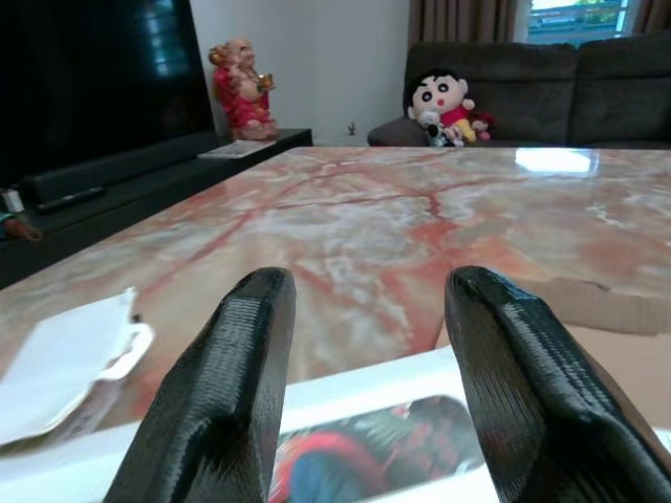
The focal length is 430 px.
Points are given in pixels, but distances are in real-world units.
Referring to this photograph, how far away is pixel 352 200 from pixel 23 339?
379 mm

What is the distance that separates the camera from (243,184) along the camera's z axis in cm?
68.8

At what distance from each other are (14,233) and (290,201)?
0.78 m

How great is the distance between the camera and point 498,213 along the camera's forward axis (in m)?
0.49

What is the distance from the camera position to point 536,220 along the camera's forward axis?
1.509 ft

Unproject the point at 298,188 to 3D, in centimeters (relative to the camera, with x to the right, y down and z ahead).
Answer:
(-6.0, -9.2, 63.9)

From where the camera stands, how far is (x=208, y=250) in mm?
452

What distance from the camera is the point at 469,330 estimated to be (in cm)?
8.8

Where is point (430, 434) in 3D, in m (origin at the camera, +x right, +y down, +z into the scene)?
(0.037, 0.074, 0.169)

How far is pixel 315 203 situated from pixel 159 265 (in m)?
0.22

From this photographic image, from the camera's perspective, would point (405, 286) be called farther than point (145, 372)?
Yes

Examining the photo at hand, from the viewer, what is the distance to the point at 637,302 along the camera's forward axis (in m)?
0.28

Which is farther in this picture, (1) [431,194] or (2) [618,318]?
(1) [431,194]

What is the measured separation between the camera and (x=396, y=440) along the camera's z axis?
16.8 centimetres

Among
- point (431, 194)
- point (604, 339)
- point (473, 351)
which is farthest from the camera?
point (431, 194)

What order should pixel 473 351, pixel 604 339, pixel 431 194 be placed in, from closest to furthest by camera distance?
pixel 473 351
pixel 604 339
pixel 431 194

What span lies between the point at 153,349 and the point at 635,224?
46.9 centimetres

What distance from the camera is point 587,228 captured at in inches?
17.11

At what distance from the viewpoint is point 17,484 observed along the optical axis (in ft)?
0.56

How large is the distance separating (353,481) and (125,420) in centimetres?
15.6

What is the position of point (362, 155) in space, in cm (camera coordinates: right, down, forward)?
(4.6, -17.8, 80.7)

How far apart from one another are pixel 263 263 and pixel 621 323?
0.960ft

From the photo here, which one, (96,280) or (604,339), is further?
(96,280)
